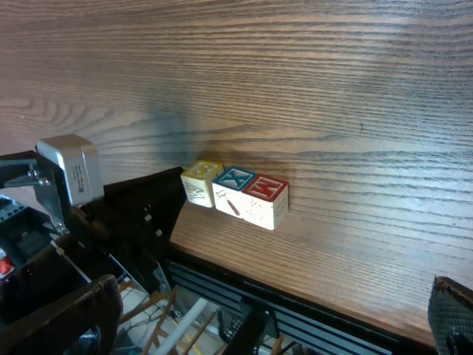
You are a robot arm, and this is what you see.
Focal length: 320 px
Prompt: From where this photo was taken, how far away is the pretzel-marked block @ (x=204, y=171)?
[A] 77.0 centimeters
[B] 47.4 centimeters
[C] 125.1 centimeters
[D] 29.1 centimeters
Response: D

Prompt: So if I just push forward from here, do I pass within 3 centimeters of the pretzel-marked block @ (x=204, y=171)?
[A] Yes
[B] No
Response: B

Prompt: What's the distance from the claw tips to the red-faced cube @ (x=266, y=192)?
[A] 31.0 centimeters
[B] 16.5 centimeters
[C] 8.8 centimeters
Response: B

